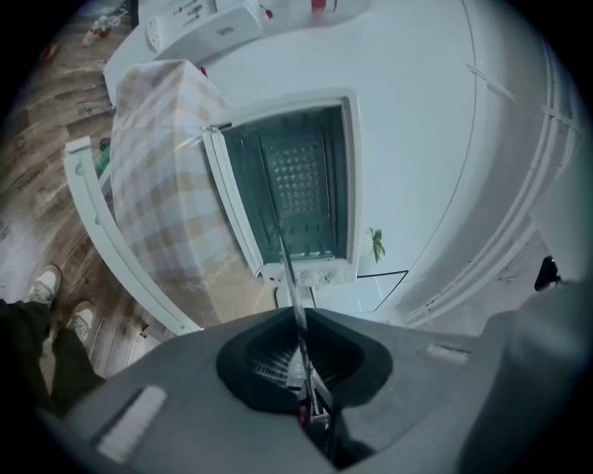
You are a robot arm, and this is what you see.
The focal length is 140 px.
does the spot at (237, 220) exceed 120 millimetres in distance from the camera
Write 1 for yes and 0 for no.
1
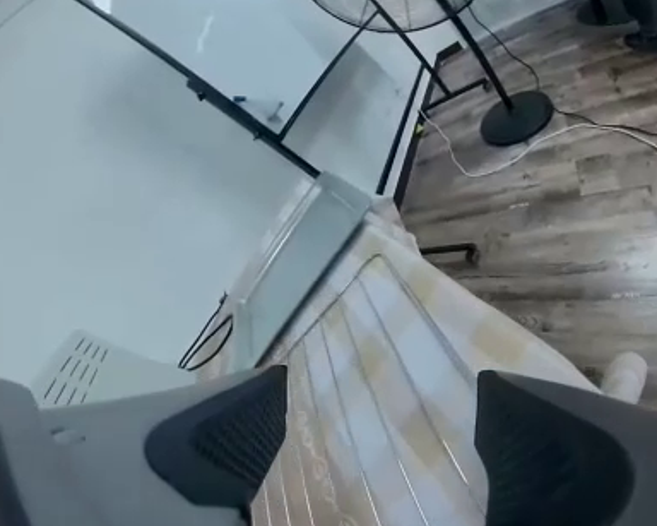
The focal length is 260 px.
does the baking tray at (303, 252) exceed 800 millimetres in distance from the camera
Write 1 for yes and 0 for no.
0
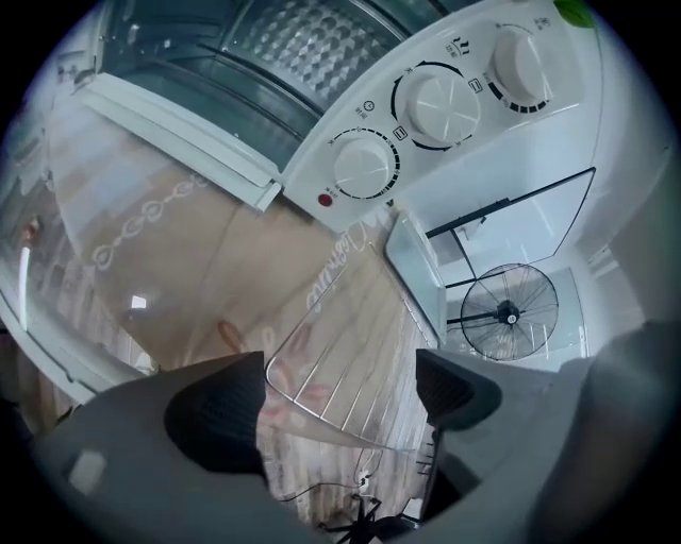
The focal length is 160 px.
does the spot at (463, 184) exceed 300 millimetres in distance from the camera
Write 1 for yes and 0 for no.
1
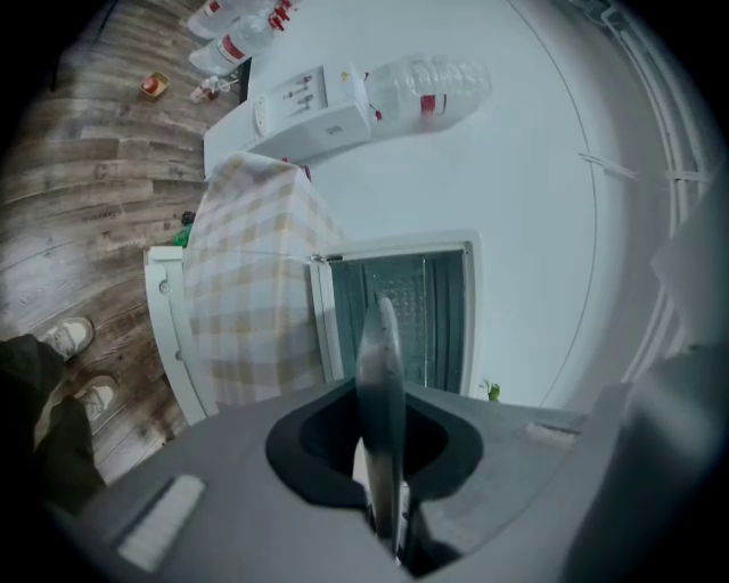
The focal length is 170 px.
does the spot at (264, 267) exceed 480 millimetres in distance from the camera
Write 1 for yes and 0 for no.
0
